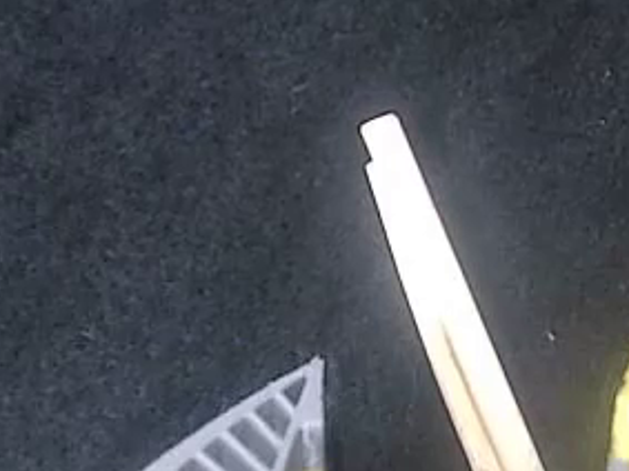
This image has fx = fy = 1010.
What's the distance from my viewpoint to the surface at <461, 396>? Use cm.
15.5 centimeters
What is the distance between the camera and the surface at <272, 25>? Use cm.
16.1 centimeters
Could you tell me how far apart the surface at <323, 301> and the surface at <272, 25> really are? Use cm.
4.4 centimeters
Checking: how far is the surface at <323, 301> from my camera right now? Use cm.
15.9 centimeters
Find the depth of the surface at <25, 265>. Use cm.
16.3 centimeters
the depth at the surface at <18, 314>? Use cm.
16.3 centimeters
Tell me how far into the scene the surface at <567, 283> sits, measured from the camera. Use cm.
15.6 centimeters
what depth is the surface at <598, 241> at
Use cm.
15.6 centimeters
